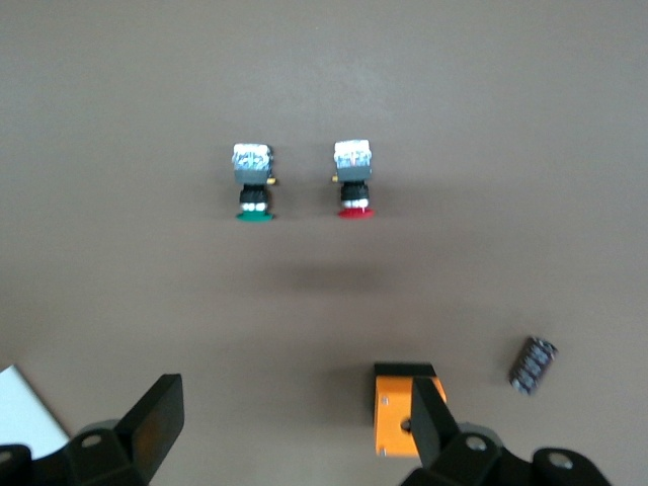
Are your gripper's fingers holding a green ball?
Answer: No, there is no green ball in your gripper.
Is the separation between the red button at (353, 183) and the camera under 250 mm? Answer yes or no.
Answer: No
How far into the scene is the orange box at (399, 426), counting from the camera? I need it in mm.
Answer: 424 mm
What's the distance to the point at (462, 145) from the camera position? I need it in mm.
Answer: 402 mm
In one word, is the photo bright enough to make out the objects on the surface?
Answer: Yes
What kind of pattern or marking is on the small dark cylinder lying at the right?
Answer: Pale markings on a dark body
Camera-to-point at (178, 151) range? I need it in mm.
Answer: 413 mm
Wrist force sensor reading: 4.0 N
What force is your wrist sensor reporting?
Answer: Your wrist force sensor is reporting 4.0 N.
